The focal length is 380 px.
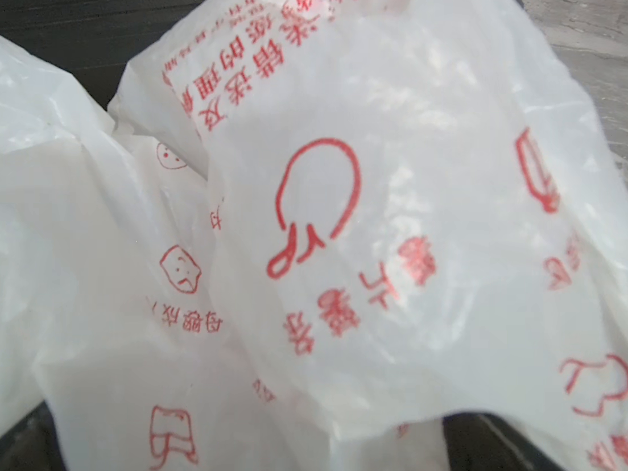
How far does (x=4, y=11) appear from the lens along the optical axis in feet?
0.528

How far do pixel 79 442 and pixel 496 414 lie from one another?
3.29 inches

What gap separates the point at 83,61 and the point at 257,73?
0.354 feet

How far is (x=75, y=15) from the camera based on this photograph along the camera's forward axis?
0.160 meters

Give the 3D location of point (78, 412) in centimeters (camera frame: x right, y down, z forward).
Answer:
(-5.0, 3.5, 7.8)

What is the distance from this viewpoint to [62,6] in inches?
6.51

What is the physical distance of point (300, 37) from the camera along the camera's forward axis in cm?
8.1

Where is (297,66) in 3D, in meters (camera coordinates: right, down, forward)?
(-0.004, -0.035, 0.081)

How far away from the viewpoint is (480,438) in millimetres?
89

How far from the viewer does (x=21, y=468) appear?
0.074 meters

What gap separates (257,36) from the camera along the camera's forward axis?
86 millimetres

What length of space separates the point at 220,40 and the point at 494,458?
105 millimetres

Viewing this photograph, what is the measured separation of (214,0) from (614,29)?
339 millimetres

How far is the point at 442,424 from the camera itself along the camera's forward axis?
9.2 centimetres

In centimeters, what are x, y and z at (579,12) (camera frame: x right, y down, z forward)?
(20.6, -16.5, 31.7)

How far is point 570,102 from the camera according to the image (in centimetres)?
9.7

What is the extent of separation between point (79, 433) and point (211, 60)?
0.085m
